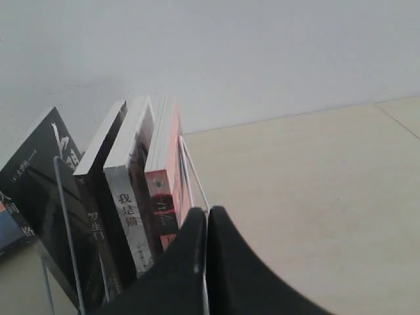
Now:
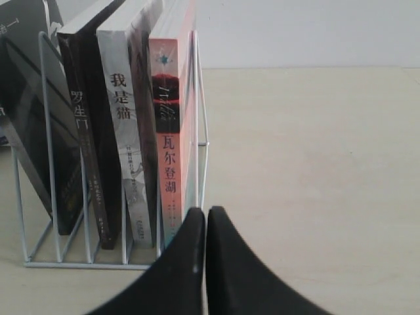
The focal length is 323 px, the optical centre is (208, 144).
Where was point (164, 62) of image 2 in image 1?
[158, 186]
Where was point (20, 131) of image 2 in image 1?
[46, 244]
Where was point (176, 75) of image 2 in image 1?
[169, 193]
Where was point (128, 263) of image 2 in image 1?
out of view
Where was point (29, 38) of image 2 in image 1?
[46, 161]
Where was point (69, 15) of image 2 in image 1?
[70, 109]
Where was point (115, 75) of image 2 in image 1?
[121, 195]
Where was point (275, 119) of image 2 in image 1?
[266, 175]
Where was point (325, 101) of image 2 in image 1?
[309, 150]
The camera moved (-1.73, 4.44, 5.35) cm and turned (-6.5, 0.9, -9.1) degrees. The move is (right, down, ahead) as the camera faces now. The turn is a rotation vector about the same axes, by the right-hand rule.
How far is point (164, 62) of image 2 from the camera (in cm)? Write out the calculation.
Match in image 1: (158, 186)
Lens distortion: small
Without the rotation = (158, 186) rotated by (6.5, -0.9, 9.1) degrees = (150, 141)
Disparity in y = 141 - 62 = 79 px
Pixels from centre = 141 - 144 = -3 px
Depth = (focal length × move down - pixels from centre × move ahead) / disparity = (323 × 4.44 - (-3) × 5.35) / 79 = (1434.12 - (-16.05)) / 79 = 1450.17 / 79 = 18.4 cm
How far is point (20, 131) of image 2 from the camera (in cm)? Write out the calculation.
Match in image 1: (46, 244)
Lens distortion: small
Without the rotation = (46, 244) rotated by (6.5, -0.9, 9.1) degrees = (33, 179)
Disparity in y = 179 - 131 = 48 px
Pixels from centre = 179 - 144 = 35 px
Depth = (focal length × move down - pixels from centre × move ahead) / disparity = (323 × 4.44 - 35 × 5.35) / 48 = (1434.12 - 187.25) / 48 = 1246.87 / 48 = 26.0 cm
